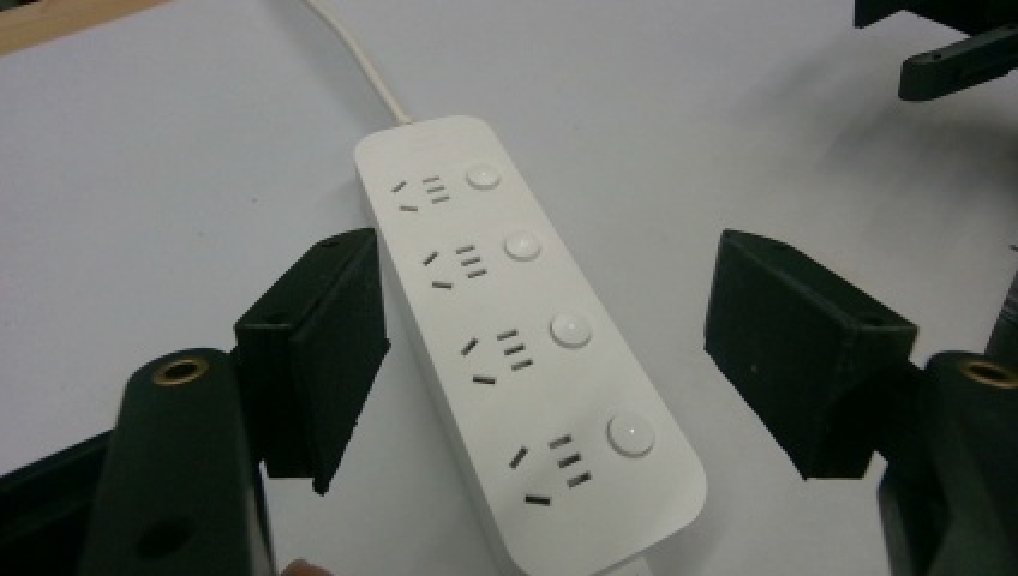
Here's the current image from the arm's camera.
What's the depth of the power strip at (582, 466) in this frame (centimeters)? Tell me briefly.

Depth: 16.2 centimetres.

Test: the round button at (630, 430) width greater than 4 centimetres? True or false?

false

Guess how far the round button at (630, 430) is from the lens. (in centimeters) Tell me briefly.

16.8 centimetres.

How far from the power strip at (582, 466) is the round button at (630, 430) (centimeters)? Tell me briefly.

approx 2.0 centimetres

